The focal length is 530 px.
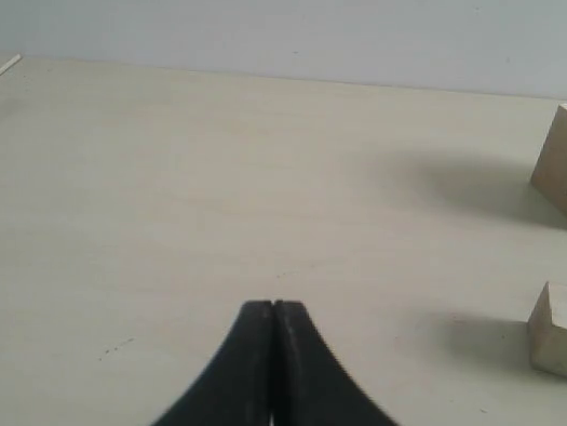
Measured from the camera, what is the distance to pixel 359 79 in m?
0.664

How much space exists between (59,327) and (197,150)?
0.228 m

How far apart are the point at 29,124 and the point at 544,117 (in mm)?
560

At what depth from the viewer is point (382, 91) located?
0.651 meters

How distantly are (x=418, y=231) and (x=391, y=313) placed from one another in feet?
0.314

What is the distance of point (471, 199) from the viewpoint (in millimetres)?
474

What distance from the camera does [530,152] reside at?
545 millimetres

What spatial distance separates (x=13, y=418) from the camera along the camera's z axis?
0.286m

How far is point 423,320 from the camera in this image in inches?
14.03

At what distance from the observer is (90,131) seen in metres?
0.533

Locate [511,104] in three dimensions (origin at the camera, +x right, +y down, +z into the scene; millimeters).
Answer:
(270, -129, 638)

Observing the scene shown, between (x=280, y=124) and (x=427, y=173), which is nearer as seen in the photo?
(x=427, y=173)

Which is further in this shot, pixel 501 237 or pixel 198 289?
pixel 501 237

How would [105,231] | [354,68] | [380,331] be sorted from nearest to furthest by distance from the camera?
1. [380,331]
2. [105,231]
3. [354,68]

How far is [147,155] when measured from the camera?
50.3 centimetres

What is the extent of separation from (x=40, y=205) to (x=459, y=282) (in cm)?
33.2

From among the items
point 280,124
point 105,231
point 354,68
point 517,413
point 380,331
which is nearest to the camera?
point 517,413

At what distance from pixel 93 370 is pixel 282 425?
25.3 cm

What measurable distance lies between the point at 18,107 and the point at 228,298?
14.28 inches

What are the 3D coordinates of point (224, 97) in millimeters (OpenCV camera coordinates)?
(-69, -134, 613)

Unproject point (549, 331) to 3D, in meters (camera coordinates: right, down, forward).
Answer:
(0.152, 0.068, 0.314)

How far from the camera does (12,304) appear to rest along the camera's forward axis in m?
0.348

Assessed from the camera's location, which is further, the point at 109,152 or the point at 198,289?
the point at 109,152
